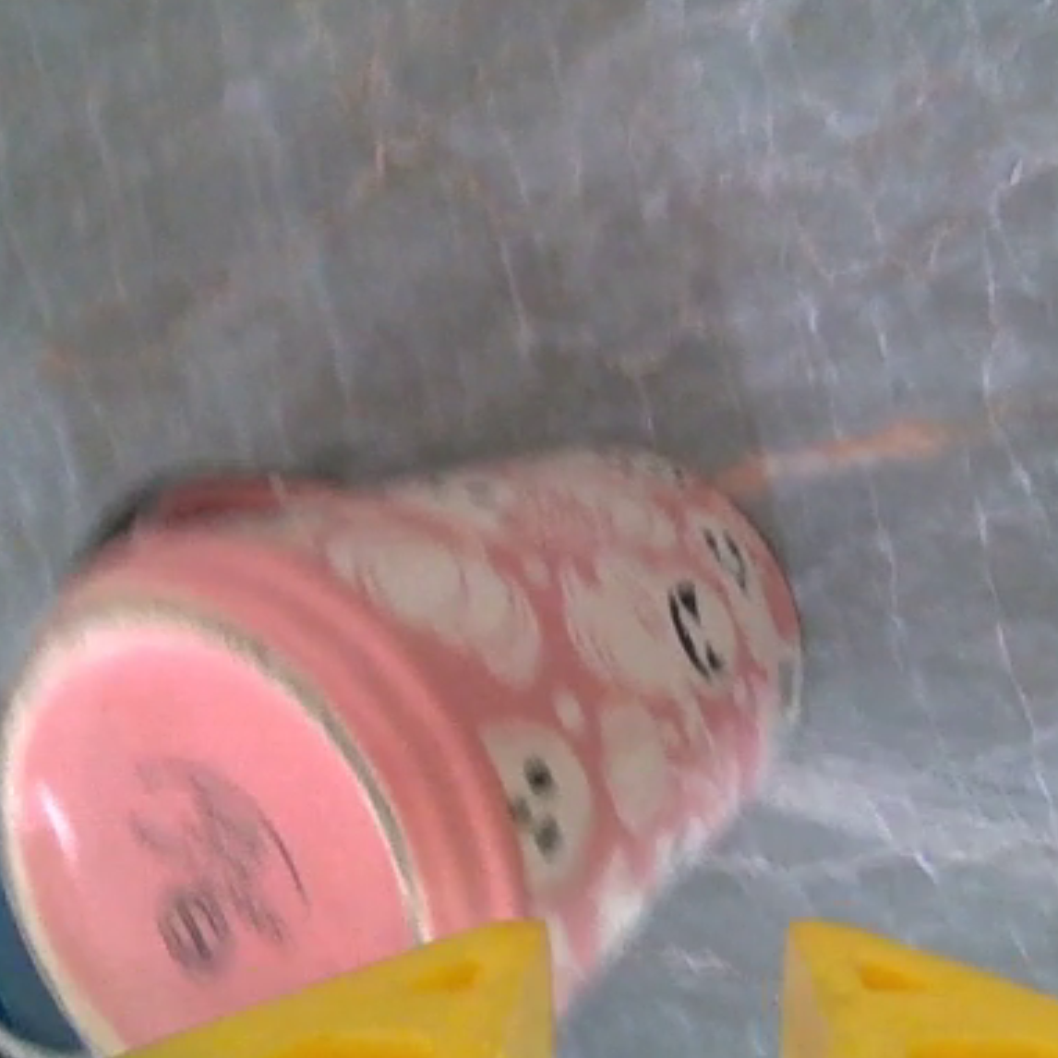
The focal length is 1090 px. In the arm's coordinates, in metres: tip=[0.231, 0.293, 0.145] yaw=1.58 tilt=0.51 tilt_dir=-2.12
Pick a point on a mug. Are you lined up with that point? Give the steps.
Mug: at (391, 738)
Where the gripper would land: (959, 629)
Gap right in the image ≈ -0.040 m
Gap up in the image ≈ 0.010 m, ignoring height (the point only appears below the landing spot because of the viewpoint)
Image right, in the arm's axes = (cos(yaw), sin(yaw)) = (cos(1.58), sin(1.58)) = (-0.009, 1.000)
Image up, in the arm's axes = (-sin(yaw), cos(yaw)) = (-1.000, -0.009)
Move = gap right × image right + gap up × image up = -0.040 × (-0.009, 1.000) + 0.010 × (-1.000, -0.009) = (-0.010, -0.040) m
Target = tip + move = (0.231, 0.293) + (-0.010, -0.040) = (0.221, 0.253) m
Distance to move = √((-0.010)² + (-0.040)²) = 0.041 m
Lined up (within 0.02 m)? 0.041 ≥ 0.02, so no
